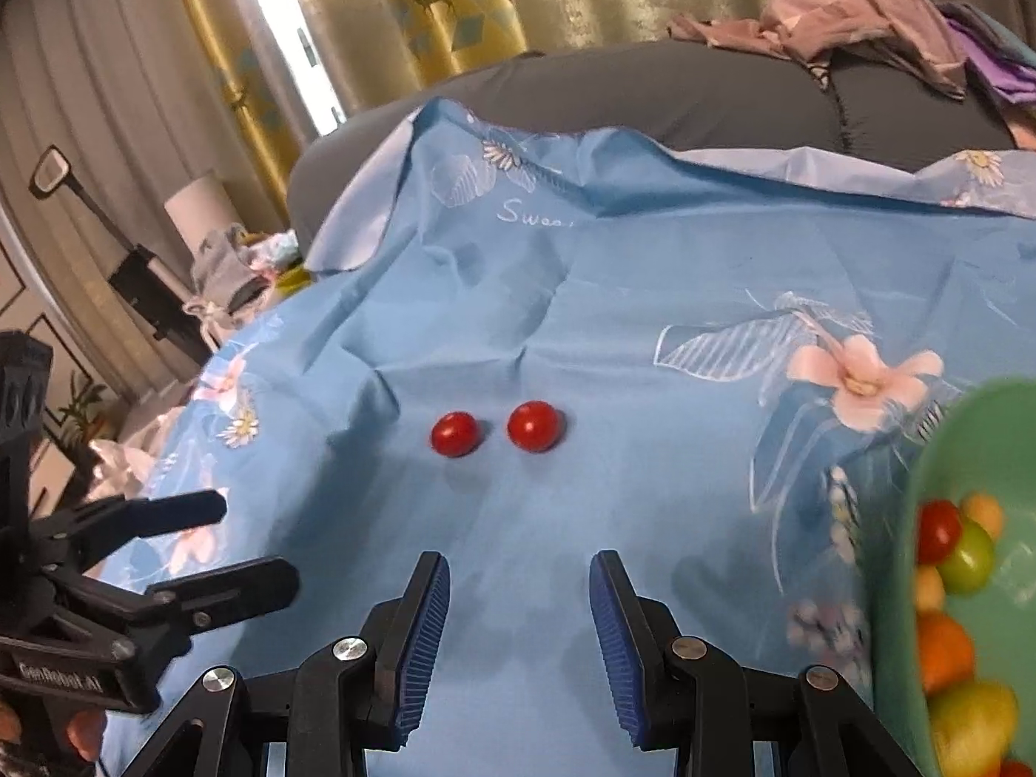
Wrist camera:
### What's the range from the camera to the blue cloth at pixel (724,333) (centimetres)?
23.9

### Would you mind estimating how wide the tomato at pixel (535,423) is (centimetres)?
3.1

### How long would a straight line from the tomato at pixel (535,423) to the blue cloth at pixel (724,333) be (centimetres)?
12.2

